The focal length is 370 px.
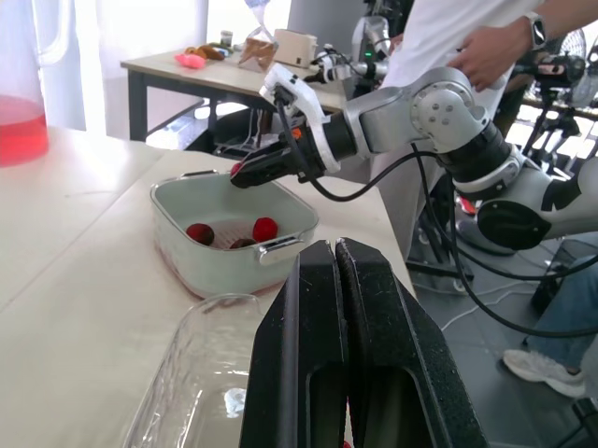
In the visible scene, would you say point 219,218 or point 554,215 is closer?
point 554,215

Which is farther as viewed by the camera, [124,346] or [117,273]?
[117,273]

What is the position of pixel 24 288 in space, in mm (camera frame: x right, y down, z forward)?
(-251, 58, 330)

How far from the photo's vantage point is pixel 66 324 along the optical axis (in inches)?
11.99

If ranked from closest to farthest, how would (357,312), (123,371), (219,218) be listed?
1. (357,312)
2. (123,371)
3. (219,218)

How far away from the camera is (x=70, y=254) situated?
0.382 m

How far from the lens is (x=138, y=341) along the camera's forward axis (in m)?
0.301

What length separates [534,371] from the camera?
1.241m

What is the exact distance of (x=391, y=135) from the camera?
34.3 centimetres

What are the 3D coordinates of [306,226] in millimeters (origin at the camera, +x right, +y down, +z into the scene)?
(7, 1, 387)

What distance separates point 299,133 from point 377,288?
1.007 feet

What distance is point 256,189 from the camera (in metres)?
0.445

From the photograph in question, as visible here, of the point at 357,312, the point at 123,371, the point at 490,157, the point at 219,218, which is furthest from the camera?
the point at 219,218

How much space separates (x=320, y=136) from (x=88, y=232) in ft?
0.939

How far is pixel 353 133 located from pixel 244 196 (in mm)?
170

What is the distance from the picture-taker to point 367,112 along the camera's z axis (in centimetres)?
33.6

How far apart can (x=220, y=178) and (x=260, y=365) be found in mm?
393

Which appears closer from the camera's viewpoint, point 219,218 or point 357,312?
point 357,312

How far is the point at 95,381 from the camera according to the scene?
10.38 inches

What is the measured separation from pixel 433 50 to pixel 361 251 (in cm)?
93.4

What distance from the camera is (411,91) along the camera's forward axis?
0.330 m

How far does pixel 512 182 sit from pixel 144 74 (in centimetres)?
112.5

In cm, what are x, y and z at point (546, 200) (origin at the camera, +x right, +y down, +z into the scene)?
(22.7, -2.4, 33.6)
